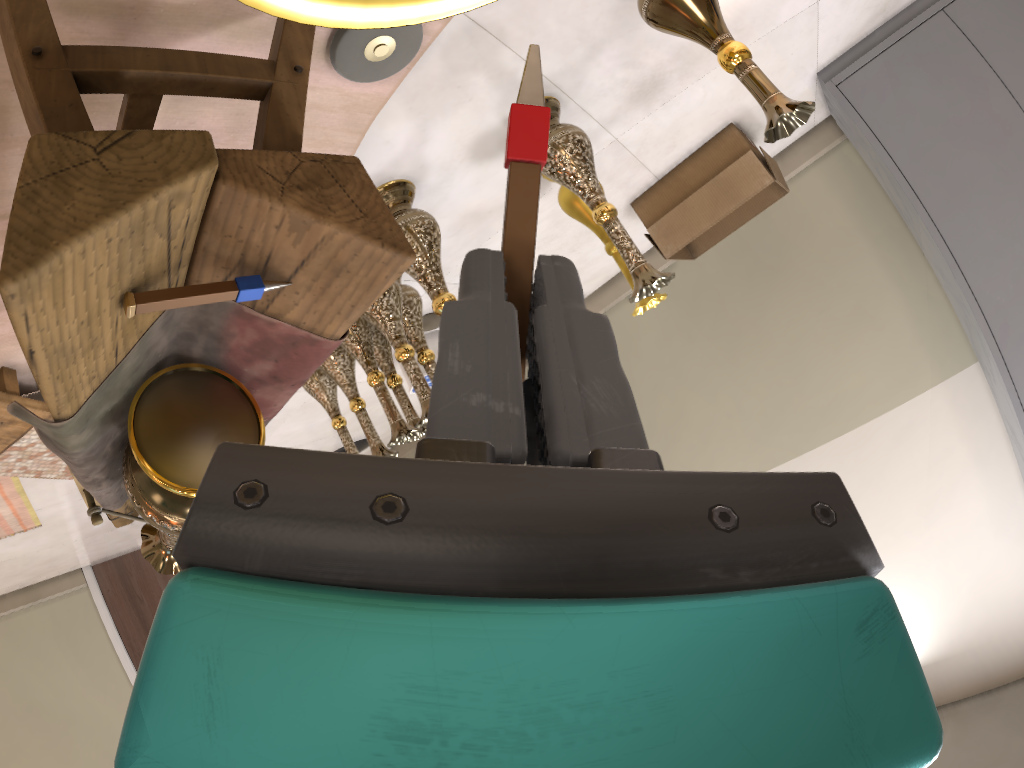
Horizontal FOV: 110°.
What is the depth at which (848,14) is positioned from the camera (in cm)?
87.5

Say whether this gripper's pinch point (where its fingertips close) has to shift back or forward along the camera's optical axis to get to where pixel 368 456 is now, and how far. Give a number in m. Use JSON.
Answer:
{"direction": "back", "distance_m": 0.084}

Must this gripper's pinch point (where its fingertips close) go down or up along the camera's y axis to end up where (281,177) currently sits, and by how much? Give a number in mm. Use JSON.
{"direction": "up", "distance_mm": 100}

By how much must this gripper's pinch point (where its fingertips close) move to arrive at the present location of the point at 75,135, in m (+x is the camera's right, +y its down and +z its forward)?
(-0.223, -0.101, 0.034)

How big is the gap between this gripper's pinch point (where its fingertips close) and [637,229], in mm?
1715

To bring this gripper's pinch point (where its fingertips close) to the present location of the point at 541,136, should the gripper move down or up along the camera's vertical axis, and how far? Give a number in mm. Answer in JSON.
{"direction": "up", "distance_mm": 46}

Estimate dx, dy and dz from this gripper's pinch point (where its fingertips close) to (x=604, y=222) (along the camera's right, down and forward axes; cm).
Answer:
(14.6, -23.1, 65.9)

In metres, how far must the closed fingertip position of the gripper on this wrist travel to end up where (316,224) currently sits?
0.199

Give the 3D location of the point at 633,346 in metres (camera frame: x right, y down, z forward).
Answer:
(0.509, -0.157, 2.191)

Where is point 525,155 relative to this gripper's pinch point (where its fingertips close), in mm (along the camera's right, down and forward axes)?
(3, -39, -9)

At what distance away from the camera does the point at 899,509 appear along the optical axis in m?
1.590

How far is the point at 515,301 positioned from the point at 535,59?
0.076 m

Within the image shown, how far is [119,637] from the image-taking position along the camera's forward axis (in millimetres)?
1985

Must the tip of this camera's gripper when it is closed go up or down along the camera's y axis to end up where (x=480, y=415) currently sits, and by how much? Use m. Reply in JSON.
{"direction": "down", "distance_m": 0.031}

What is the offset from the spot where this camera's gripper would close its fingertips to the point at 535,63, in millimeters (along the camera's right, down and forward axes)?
(6, -72, -9)

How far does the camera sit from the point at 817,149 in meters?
1.538

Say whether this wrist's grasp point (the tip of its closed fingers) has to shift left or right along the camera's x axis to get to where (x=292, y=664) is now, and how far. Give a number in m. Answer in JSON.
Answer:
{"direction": "left", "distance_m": 0.022}

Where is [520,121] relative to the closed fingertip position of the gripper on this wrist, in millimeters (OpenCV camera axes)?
(2, -50, -11)
